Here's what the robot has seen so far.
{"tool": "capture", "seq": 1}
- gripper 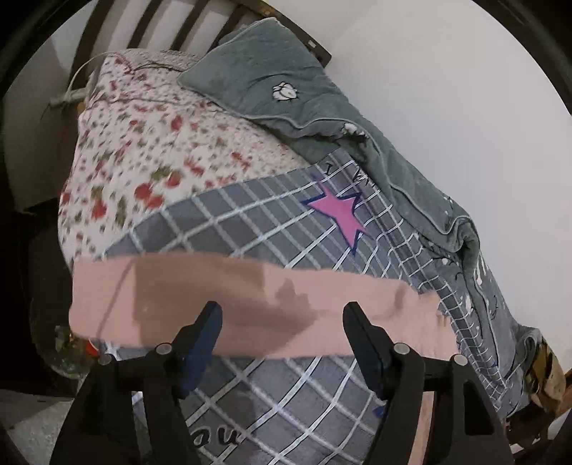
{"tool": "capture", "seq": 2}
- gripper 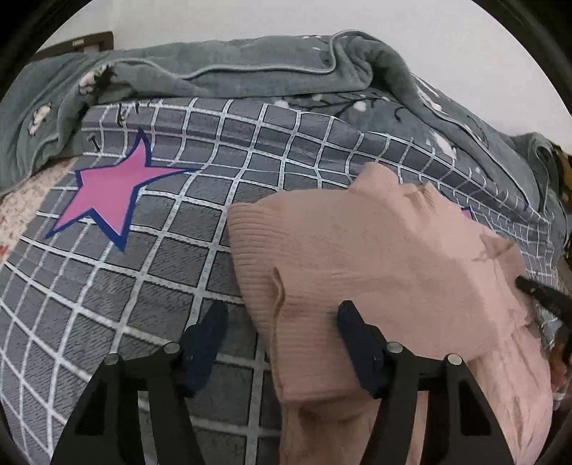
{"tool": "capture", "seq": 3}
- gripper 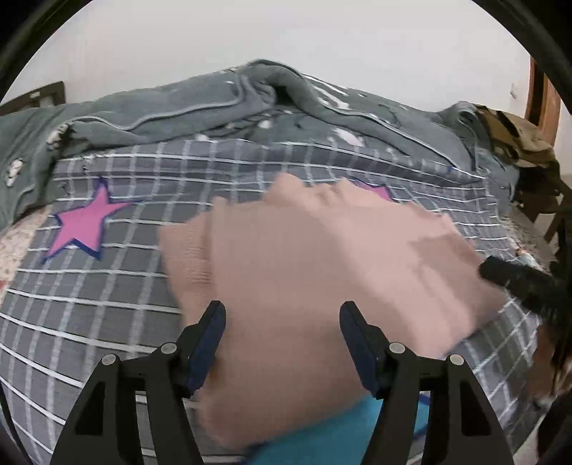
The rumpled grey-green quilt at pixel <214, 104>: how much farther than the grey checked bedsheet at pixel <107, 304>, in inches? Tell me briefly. Looks like 6.8 in.
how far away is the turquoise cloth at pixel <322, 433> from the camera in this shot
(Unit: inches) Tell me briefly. I'd say 3.8 in.
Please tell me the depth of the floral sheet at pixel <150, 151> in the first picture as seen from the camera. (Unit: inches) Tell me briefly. Its depth is about 8.8 in.
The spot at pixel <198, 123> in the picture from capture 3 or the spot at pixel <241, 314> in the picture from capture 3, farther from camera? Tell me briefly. The spot at pixel <198, 123> in the picture from capture 3, by depth.
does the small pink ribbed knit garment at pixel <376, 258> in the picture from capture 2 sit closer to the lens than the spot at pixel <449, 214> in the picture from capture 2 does Yes
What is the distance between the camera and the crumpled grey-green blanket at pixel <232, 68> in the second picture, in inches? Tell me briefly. The crumpled grey-green blanket at pixel <232, 68> in the second picture sits about 8.5 in away.
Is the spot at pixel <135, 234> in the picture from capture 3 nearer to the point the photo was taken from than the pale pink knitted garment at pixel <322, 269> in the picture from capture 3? No
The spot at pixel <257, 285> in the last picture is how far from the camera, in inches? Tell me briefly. Looks like 6.2 in.
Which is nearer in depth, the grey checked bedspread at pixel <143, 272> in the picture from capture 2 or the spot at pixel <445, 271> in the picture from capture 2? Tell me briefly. The grey checked bedspread at pixel <143, 272> in the picture from capture 2, I think.
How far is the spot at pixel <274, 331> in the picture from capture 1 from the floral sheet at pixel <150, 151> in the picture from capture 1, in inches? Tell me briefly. Straight line: 10.1 in.
